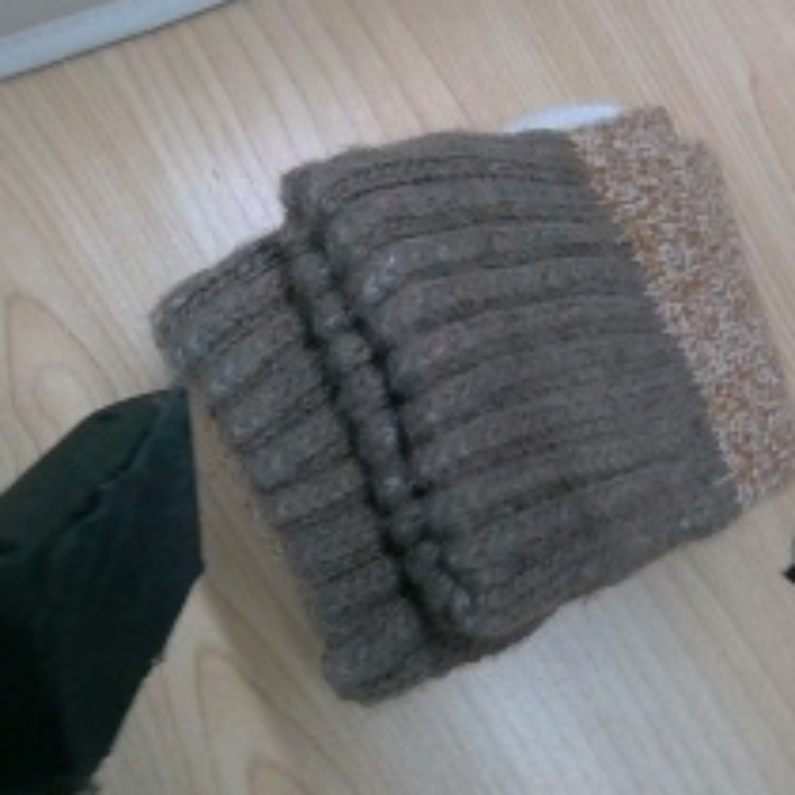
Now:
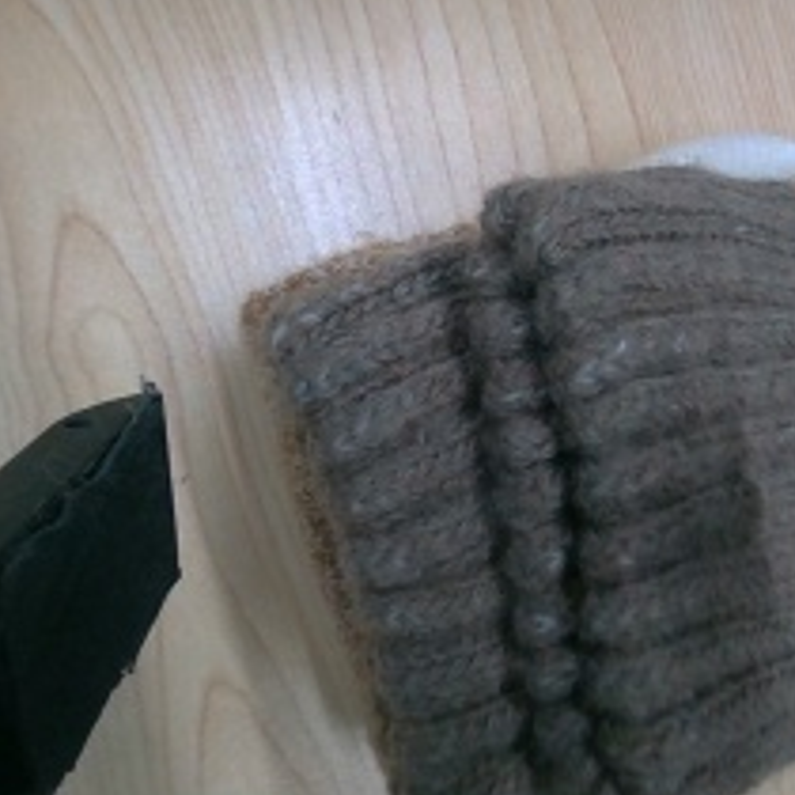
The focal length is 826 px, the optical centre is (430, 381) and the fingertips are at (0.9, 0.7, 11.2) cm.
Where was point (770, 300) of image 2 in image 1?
[533, 215]
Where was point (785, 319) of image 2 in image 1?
[551, 227]
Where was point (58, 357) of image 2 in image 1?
[23, 410]
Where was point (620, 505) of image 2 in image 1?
[419, 376]
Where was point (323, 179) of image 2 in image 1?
[214, 224]
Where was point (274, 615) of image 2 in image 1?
[244, 587]
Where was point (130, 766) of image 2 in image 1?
[145, 735]
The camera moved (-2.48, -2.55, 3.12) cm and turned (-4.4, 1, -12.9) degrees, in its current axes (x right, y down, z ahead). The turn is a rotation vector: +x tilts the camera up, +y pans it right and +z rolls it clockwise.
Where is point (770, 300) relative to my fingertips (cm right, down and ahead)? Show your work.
In image 1: (533, 215)
Lens distortion: small
With the camera's turn undone = (533, 215) rotated by (4.4, -1, 12.9) degrees = (562, 175)
Disparity in x = 562 - 770 = -208 px
Pixels from centre = 562 - 430 = 132 px
Depth = (focal length · move right - pixels from centre · move ahead) / disparity = (826 · (-2.48) - 132 · 3.12) / (-208) = (-2048.48 - 411.84) / (-208) = -2460.32 / (-208) = 11.8 cm
Right of the camera = (x - centre x) · depth / focal length = (770 - 430) · 11.8 / 826 = 4.9 cm
Down from the camera = (y - centre y) · depth / focal length = (300 - 381) · 11.8 / 826 = -1.2 cm
Offset = (right, down, depth) - fingertips = (4.9, -1.2, 11.8) - (0.9, 0.7, 11.2) = (4.0, -1.9, 0.6) cm
Between the fingers? maybe
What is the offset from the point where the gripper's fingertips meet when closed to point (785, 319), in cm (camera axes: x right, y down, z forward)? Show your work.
In image 1: (551, 227)
Lens distortion: small
With the camera's turn undone = (551, 227) rotated by (4.4, -1, 12.9) degrees = (577, 191)
Disparity in x = 577 - 785 = -208 px
Pixels from centre = 577 - 430 = 147 px
Depth = (focal length · move right - pixels from centre · move ahead) / disparity = (826 · (-2.48) - 147 · 3.12) / (-208) = (-2048.48 - 458.64) / (-208) = -2507.12 / (-208) = 12.1 cm
Right of the camera = (x - centre x) · depth / focal length = (785 - 430) · 12.1 / 826 = 5.2 cm
Down from the camera = (y - centre y) · depth / focal length = (319 - 381) · 12.1 / 826 = -0.9 cm
Offset = (right, down, depth) - fingertips = (5.2, -0.9, 12.1) - (0.9, 0.7, 11.2) = (4.3, -1.6, 0.9) cm
Between the fingers? maybe
